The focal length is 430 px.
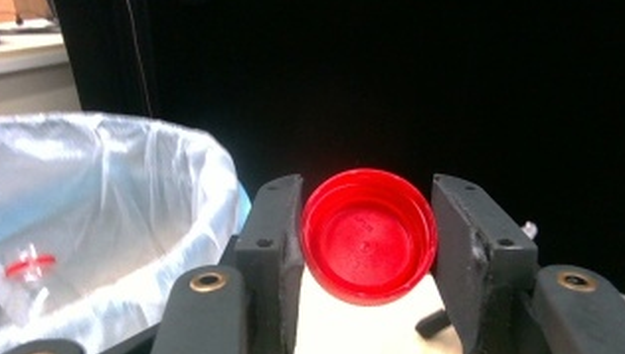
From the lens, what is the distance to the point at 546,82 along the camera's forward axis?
1.139 meters

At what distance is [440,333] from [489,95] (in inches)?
35.81

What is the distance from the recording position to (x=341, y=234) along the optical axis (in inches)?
4.38

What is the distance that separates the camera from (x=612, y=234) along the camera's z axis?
1225mm

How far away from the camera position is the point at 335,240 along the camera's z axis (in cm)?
11.0

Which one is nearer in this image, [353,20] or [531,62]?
[531,62]

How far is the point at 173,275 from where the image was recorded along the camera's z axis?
165 millimetres

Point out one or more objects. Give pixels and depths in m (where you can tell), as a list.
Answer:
- red plastic cap (366, 236): 0.110 m
- red ring (30, 267)

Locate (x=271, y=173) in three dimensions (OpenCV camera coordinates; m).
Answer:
(-0.155, -0.014, 1.668)

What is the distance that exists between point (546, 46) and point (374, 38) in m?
0.471

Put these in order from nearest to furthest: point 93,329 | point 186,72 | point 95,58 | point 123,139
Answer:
point 93,329 < point 123,139 < point 95,58 < point 186,72

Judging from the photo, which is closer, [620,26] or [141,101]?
[620,26]

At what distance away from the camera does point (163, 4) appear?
1.562 metres

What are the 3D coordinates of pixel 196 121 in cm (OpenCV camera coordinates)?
(-45.2, -21.6, 170.1)

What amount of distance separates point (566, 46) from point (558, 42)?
22 millimetres

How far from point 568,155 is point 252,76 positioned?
1.040 m

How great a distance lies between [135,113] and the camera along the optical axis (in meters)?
1.645

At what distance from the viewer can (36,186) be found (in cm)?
32.3
